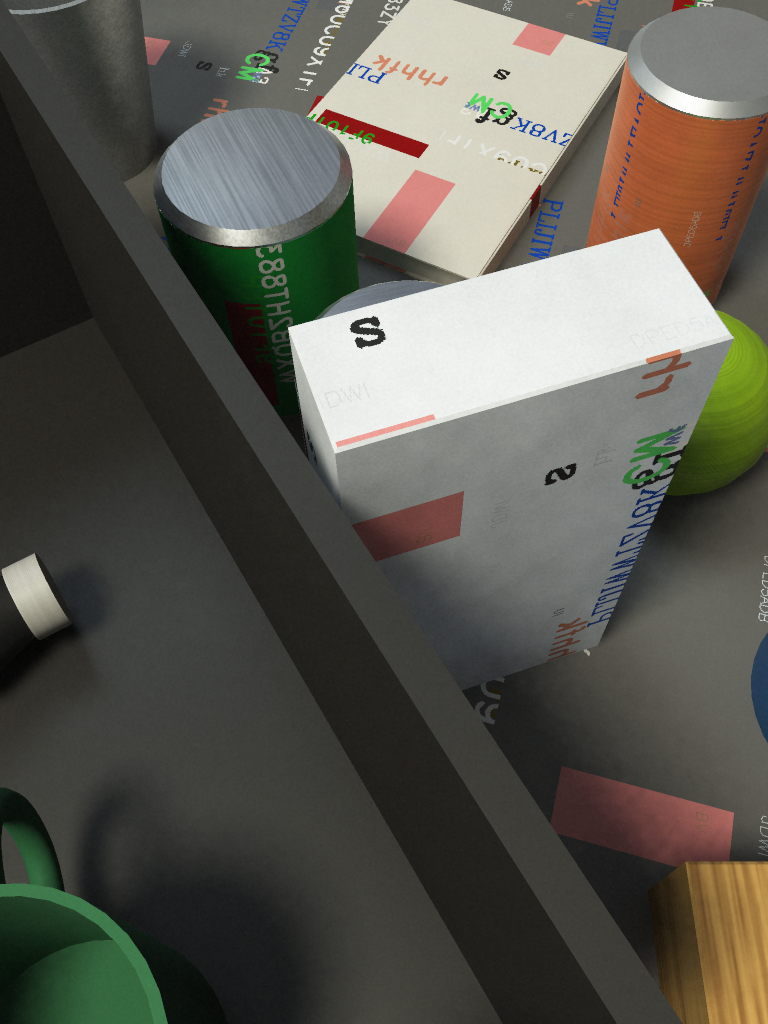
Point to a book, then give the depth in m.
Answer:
[461, 132], 0.505 m

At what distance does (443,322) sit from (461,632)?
0.126 meters

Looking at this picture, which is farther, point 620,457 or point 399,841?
point 399,841

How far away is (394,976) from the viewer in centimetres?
31.4

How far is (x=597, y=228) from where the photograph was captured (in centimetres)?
43.0

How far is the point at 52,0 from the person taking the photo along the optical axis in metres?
0.485

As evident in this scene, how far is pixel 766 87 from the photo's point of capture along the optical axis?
1.157 ft

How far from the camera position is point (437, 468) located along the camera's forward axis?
223mm

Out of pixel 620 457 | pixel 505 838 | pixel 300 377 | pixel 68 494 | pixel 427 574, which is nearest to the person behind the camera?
pixel 505 838

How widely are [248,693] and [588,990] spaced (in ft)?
0.708

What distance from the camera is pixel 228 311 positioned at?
371mm

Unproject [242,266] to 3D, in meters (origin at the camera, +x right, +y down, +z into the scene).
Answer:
(-0.051, -0.089, 0.348)

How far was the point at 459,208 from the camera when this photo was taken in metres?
0.477

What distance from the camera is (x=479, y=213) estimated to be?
475mm

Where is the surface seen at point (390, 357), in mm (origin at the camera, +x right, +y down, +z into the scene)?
(1, -35, 216)

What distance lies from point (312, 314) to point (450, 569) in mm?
150

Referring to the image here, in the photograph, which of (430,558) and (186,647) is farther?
(186,647)

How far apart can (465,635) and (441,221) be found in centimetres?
24.0

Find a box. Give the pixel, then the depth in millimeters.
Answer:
(512, 440), 223 millimeters
